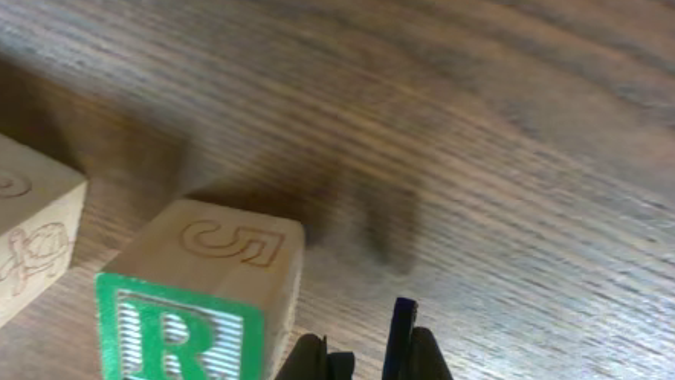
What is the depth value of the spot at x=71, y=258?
Around 12.2 cm
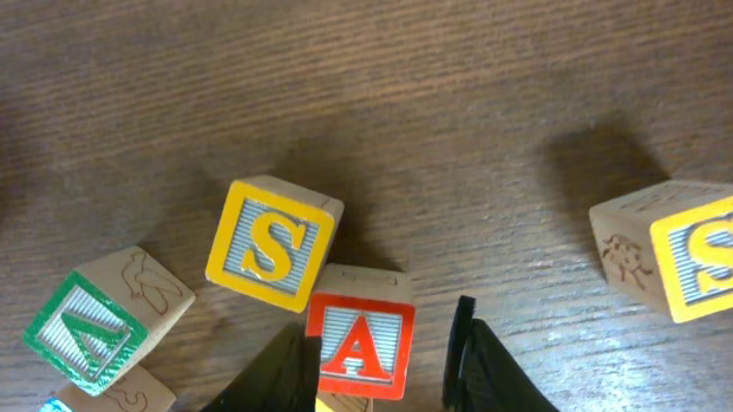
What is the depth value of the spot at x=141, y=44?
Around 13.3 cm
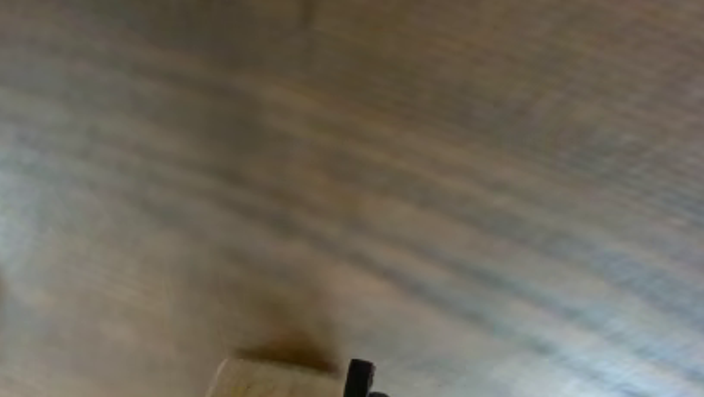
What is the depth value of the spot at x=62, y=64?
Around 11.2 cm
